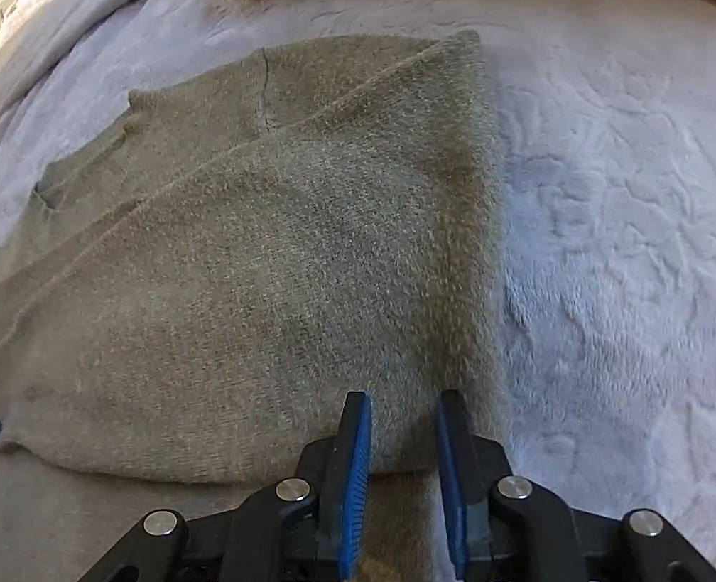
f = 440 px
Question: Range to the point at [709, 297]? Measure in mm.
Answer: about 106 millimetres

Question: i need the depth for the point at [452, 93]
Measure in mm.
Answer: about 147 millimetres

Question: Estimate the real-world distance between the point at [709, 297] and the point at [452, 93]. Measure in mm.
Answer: about 115 millimetres

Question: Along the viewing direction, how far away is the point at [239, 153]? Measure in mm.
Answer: about 174 millimetres

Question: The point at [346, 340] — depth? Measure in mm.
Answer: about 135 millimetres

